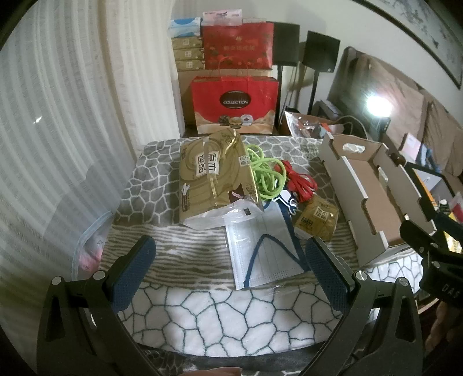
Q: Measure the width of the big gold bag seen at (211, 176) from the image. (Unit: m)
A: 0.096 metres
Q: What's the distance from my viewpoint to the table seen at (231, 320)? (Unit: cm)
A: 15.9 centimetres
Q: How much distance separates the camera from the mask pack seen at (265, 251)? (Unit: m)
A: 0.218 metres
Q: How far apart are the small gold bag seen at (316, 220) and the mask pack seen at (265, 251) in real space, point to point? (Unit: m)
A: 0.080 metres
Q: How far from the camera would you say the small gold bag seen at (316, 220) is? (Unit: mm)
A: 217 millimetres
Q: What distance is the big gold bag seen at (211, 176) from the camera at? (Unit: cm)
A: 21.6 centimetres
